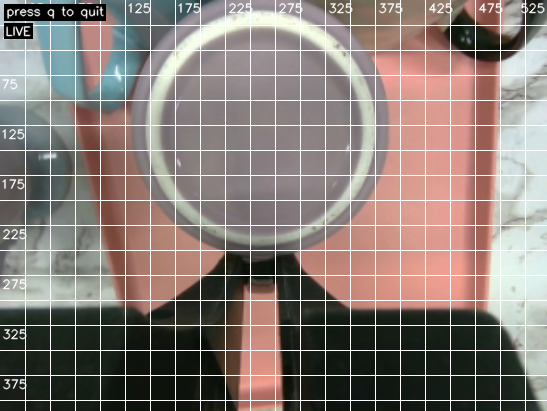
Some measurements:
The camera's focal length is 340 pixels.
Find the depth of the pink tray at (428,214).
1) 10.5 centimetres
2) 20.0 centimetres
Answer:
2) 20.0 centimetres
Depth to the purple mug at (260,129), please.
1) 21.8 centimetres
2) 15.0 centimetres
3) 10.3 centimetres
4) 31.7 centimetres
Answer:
3) 10.3 centimetres
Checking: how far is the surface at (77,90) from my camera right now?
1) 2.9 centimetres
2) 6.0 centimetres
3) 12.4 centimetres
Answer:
3) 12.4 centimetres
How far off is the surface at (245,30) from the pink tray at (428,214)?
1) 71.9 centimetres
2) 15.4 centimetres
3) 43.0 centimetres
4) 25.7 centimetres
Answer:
2) 15.4 centimetres
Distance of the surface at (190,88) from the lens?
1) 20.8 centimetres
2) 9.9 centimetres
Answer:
2) 9.9 centimetres
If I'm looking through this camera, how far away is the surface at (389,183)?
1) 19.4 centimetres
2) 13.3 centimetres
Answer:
1) 19.4 centimetres
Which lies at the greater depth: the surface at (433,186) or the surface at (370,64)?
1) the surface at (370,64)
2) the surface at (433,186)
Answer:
2) the surface at (433,186)
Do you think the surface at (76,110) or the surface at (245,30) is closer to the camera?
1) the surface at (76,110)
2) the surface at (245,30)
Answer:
2) the surface at (245,30)
